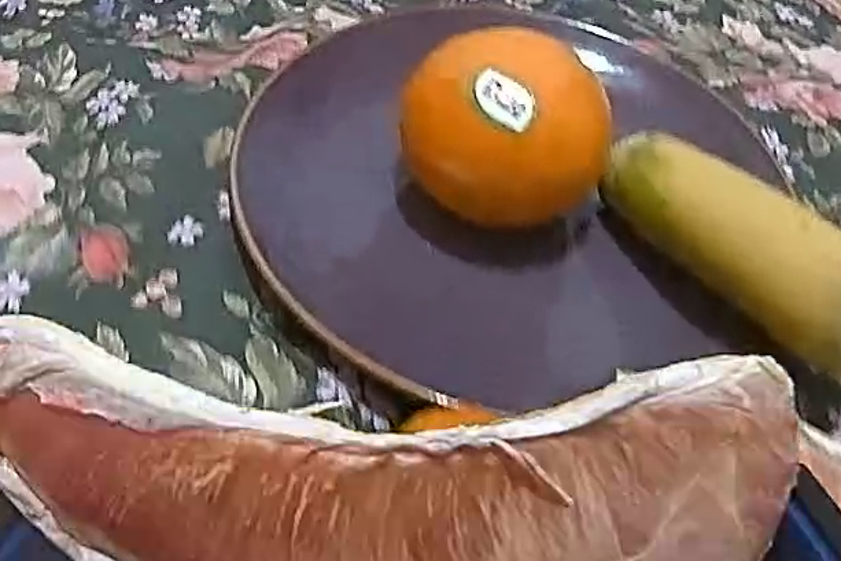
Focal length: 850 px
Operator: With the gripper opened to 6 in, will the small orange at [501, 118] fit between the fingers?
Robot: yes
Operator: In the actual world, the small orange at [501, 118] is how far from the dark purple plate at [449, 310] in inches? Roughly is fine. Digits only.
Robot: 2
